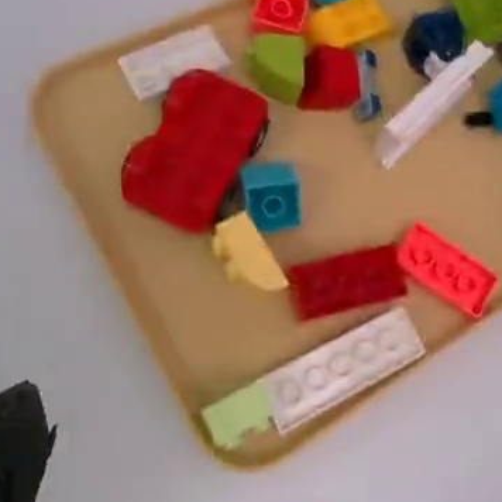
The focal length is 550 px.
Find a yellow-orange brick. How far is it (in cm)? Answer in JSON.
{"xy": [349, 20], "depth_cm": 37.1}
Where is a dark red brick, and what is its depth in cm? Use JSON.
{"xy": [347, 282], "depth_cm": 31.7}
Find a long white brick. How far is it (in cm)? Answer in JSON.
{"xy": [344, 368], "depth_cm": 31.3}
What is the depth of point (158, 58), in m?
0.349
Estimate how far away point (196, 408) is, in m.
0.302
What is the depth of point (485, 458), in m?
0.328
